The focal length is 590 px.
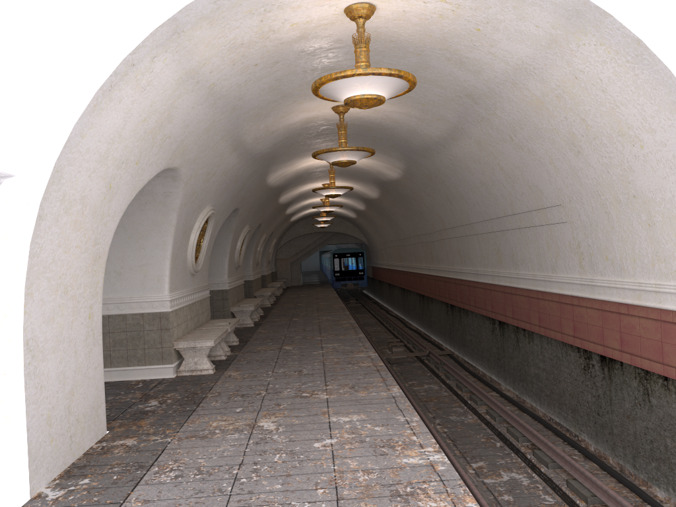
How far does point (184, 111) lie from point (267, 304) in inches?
592

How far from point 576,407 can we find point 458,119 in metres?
4.37

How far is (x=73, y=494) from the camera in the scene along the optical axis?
4.34 m

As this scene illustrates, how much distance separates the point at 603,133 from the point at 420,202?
930cm

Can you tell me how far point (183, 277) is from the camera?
31.4 ft

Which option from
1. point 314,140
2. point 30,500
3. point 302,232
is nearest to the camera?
point 30,500

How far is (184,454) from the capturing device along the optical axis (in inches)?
201

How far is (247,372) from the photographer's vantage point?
342 inches

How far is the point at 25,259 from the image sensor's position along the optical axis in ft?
19.5

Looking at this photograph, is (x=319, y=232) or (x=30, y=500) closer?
(x=30, y=500)

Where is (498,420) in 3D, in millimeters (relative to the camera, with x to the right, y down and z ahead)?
(2470, 2561, 8994)

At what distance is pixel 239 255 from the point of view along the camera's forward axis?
16.6 metres

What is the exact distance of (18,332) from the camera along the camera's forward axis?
590 cm

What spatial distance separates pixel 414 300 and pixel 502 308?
32.7 feet

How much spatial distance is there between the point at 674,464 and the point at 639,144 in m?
3.24

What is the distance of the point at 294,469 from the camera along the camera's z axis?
4.60 meters

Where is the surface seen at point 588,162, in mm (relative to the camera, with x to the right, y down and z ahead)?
(2764, -1009, 6459)

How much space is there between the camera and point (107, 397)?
24.6ft

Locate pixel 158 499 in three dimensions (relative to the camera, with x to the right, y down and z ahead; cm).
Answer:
(-128, 175, 416)

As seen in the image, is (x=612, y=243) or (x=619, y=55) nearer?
(x=619, y=55)

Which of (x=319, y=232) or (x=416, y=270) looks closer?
(x=416, y=270)

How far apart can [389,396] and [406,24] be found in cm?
408

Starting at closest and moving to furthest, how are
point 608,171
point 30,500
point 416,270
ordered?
point 30,500, point 608,171, point 416,270
